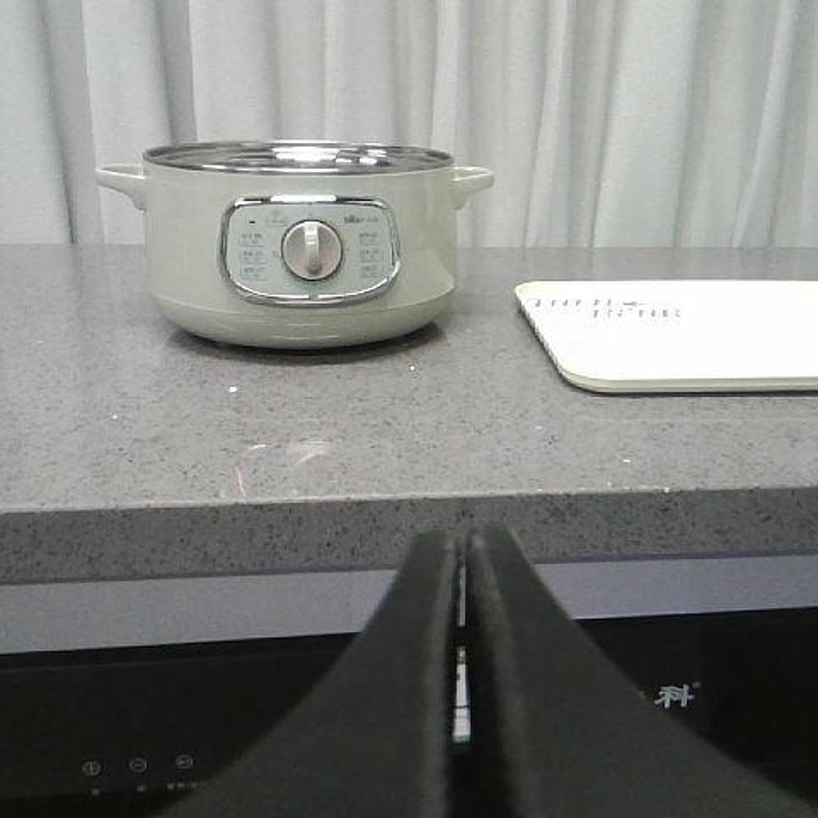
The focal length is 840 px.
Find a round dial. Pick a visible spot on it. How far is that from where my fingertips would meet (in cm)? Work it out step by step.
Where the fingertips would meet: at (457, 583), depth ≈ 12.0 cm
Round dial: at (311, 242), depth ≈ 52.9 cm
Forward = object depth - fingertip depth = 52.9 - 12.0 = 40.9 cm
Right of the fingertips ≈ -9.1 cm
Down from the fingertips ≈ -11.2 cm
Straight-line distance = sqrt(forward^2 + right^2 + down^2) = sqrt(40.9^2 + (-9.1)^2 + (-11.2)^2) = 43.4 cm
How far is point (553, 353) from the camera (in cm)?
57.1
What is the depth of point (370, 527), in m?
0.39
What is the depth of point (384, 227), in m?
0.55
